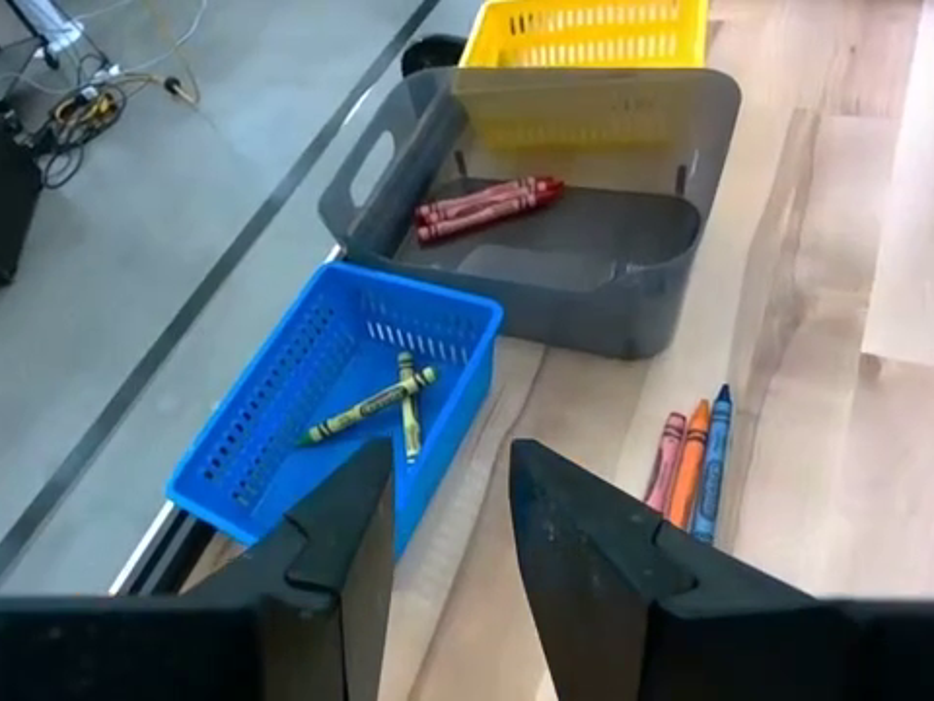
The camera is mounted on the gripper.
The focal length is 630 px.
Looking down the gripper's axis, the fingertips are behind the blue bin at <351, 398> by 23.7 centimeters.
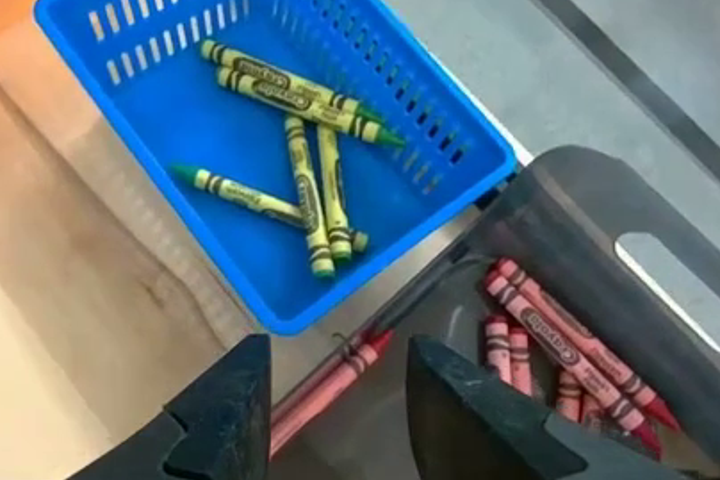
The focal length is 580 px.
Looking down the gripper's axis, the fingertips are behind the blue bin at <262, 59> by 19.2 centimeters.
